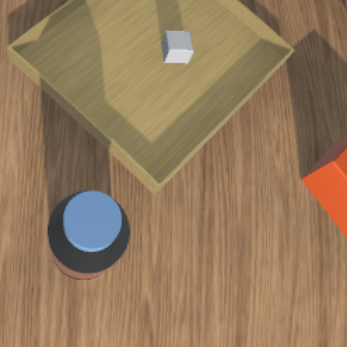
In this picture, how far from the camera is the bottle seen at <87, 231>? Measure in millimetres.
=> approximately 224 millimetres
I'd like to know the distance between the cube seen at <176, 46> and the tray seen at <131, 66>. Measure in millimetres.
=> approximately 43 millimetres
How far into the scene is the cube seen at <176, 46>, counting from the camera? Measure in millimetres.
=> approximately 370 millimetres
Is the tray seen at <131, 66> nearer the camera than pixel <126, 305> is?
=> no
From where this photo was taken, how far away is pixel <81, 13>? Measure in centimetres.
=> approximately 38.5 centimetres
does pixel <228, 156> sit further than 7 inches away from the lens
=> yes
